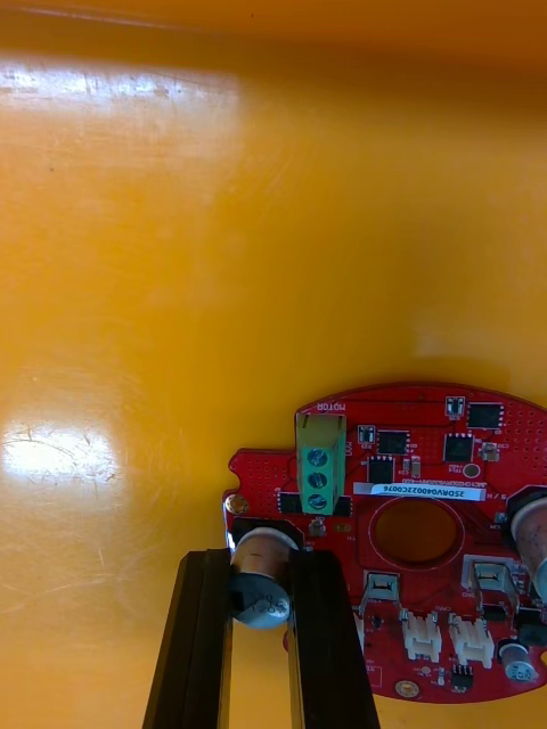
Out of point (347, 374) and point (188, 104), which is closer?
point (188, 104)

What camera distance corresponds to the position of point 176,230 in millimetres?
86

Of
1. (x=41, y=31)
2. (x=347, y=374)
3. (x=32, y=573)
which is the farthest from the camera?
(x=32, y=573)

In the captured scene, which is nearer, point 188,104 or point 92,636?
point 188,104

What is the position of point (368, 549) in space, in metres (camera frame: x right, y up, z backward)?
(0.026, -0.048, -0.108)

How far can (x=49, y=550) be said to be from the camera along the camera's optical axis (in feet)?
0.395

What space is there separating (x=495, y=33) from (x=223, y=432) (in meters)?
0.091

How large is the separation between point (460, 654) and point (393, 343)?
0.265 feet

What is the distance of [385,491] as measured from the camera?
0.339 ft

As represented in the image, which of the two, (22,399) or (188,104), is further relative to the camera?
(22,399)

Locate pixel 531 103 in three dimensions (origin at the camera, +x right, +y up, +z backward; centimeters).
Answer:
(4.7, 4.4, -7.7)

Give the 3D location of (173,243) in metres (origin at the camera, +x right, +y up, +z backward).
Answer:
(-0.017, 0.021, -0.087)

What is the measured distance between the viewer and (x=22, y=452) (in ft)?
0.351

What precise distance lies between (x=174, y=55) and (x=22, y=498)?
10.6 centimetres

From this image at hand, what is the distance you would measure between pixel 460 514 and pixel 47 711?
154 millimetres

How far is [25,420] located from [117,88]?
7.3 cm

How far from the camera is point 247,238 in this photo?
8.7 cm

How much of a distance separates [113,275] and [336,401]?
0.054m

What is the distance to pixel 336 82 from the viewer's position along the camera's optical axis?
0.249 feet

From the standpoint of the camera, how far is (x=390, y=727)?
0.475ft

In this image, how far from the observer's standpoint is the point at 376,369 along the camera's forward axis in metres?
0.098

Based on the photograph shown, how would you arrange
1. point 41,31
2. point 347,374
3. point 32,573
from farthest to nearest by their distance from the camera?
point 32,573, point 347,374, point 41,31

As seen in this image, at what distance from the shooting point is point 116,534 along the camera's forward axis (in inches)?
4.64
